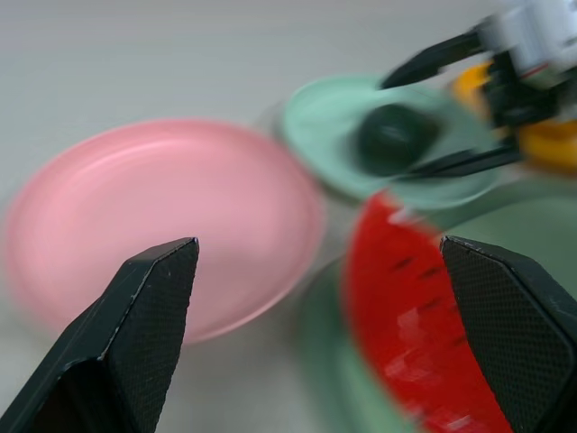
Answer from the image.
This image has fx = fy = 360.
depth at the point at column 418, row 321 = 160 millimeters
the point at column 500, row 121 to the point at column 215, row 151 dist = 220 millimeters
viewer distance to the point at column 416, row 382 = 164 millimeters
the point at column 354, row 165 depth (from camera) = 299 millimeters
